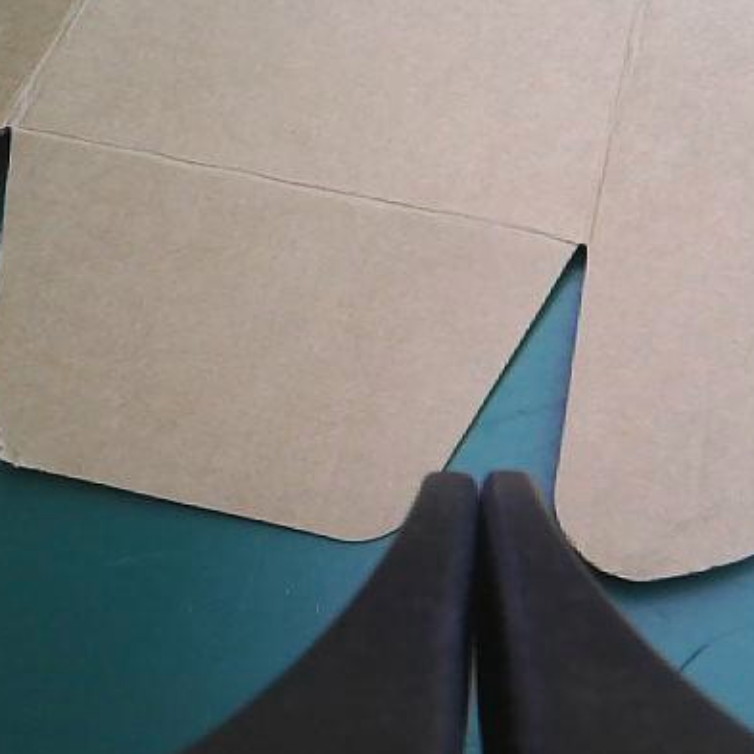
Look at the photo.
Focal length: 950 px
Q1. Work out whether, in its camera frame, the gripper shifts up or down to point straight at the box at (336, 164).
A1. Up.

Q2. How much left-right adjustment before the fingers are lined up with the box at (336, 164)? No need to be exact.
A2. Left: 4 cm.

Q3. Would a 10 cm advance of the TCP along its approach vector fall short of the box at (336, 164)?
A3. Yes.

